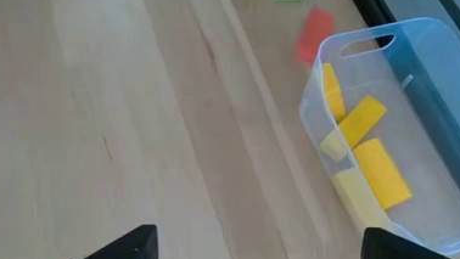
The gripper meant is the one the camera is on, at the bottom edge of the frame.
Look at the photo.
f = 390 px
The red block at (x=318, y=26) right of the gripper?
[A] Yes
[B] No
[A]
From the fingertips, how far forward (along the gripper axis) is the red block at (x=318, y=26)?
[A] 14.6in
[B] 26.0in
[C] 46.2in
[A]
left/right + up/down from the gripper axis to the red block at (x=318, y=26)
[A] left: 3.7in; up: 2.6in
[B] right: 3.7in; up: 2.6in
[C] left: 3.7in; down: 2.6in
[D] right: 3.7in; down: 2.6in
[B]
